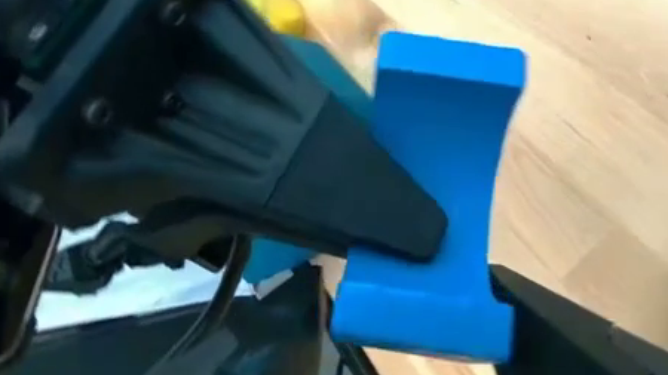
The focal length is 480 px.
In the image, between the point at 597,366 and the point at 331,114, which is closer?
the point at 597,366

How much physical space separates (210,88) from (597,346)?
8.7 cm

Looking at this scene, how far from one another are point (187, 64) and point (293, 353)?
0.067 m

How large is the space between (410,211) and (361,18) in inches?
11.74

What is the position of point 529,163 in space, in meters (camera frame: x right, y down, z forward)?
(0.107, -0.013, 0.258)

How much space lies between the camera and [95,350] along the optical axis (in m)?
2.065

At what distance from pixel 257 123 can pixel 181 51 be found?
0.074ft

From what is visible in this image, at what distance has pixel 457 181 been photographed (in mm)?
99

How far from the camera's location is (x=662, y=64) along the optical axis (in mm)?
200

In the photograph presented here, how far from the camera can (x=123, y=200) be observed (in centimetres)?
10.1

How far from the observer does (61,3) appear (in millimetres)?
93

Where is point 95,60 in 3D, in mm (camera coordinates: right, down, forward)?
(-42, -23, 89)

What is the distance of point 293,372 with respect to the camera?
0.072m

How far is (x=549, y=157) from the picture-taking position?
0.812ft

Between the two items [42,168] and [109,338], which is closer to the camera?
[42,168]

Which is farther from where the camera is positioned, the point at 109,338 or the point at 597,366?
the point at 109,338

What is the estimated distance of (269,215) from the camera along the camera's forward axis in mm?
98

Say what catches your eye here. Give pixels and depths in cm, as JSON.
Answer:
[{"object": "blue block", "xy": [435, 188], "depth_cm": 10.0}]
